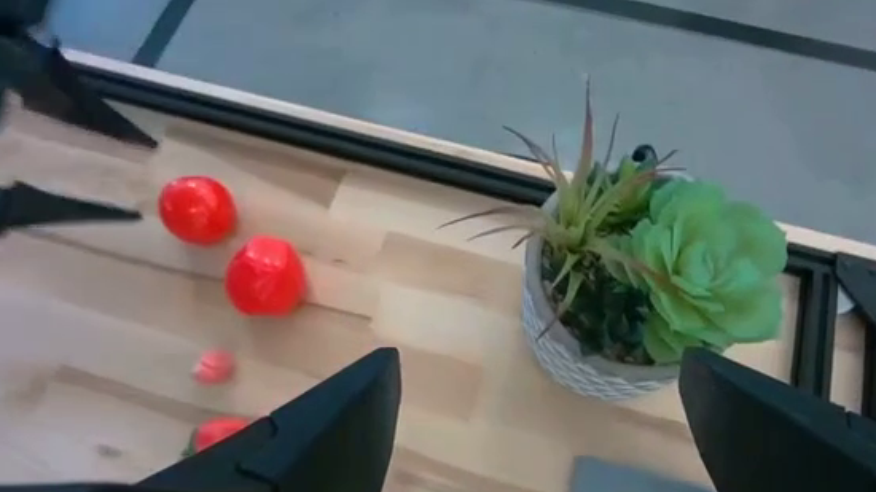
Operator: Still short of the potted plant at (658, 257) after the jaws advance 30 cm straight ahead?
A) Yes
B) No
Robot: B
Operator: Is the red ball at (195, 203) leftward or rightward of the gripper?
A) right
B) left
Robot: B
Operator: Say whether the potted plant at (658, 257) is left of the gripper.
A) Yes
B) No
Robot: B
Operator: 10 cm forward along the gripper axis — would that still leave it short of the red ball at (195, 203)?
A) No
B) Yes
Robot: B
